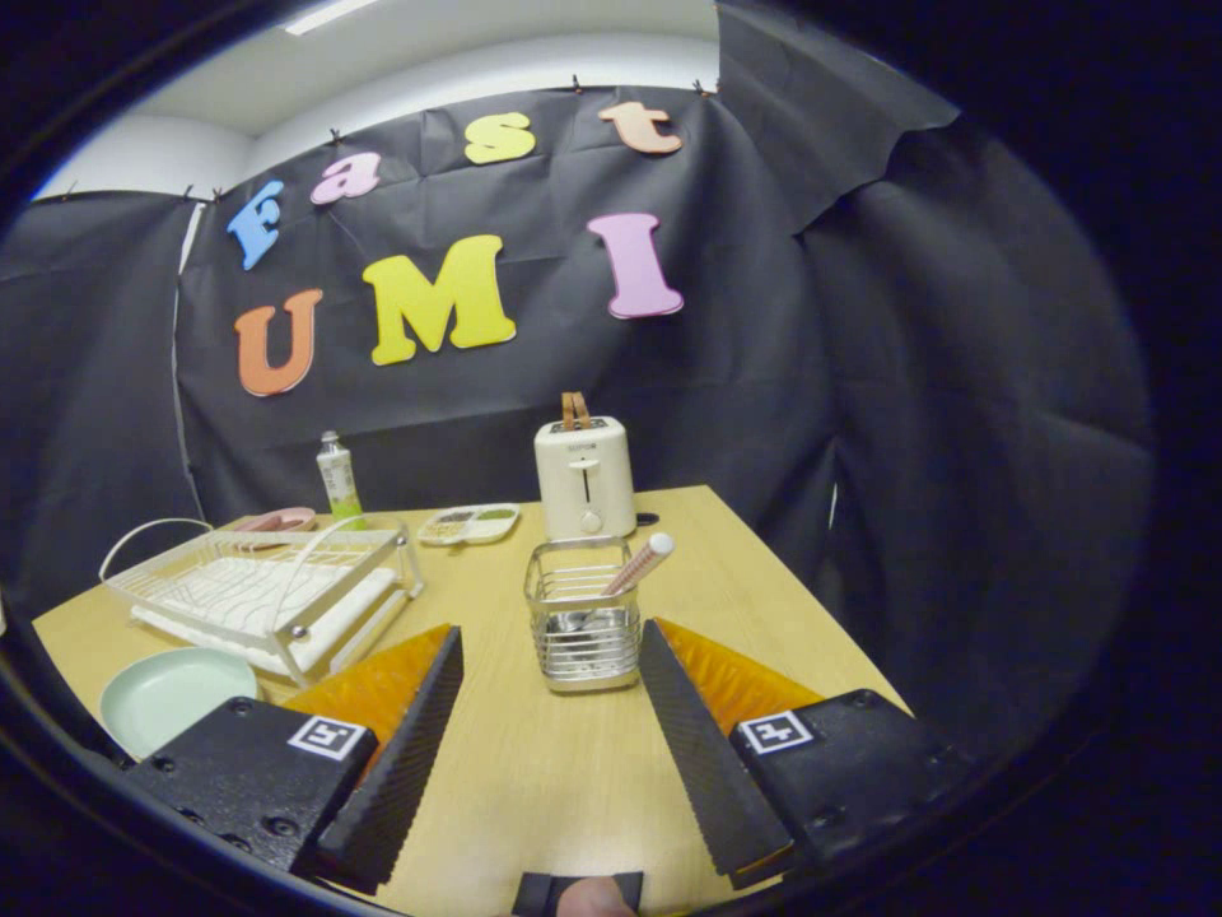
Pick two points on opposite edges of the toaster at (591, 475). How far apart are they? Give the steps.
Actual size ≈ 11.4 cm
Opposite edges: (540, 482), (630, 470)
Size in the image = √((630 − 540)² + (482 − 470)²) = 91 px
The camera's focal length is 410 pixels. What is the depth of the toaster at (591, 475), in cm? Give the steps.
Distance from the camera = focal length × actual size ÷ size in the image = 410 × 11.4 ÷ 91 = 51.4 cm
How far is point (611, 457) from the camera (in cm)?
49.9
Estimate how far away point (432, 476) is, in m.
0.88
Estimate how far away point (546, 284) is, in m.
0.79
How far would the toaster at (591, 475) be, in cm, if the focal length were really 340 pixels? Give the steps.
Distance from the camera = focal length × actual size ÷ size in the image = 340 × 11.4 ÷ 91 = 42.6 cm
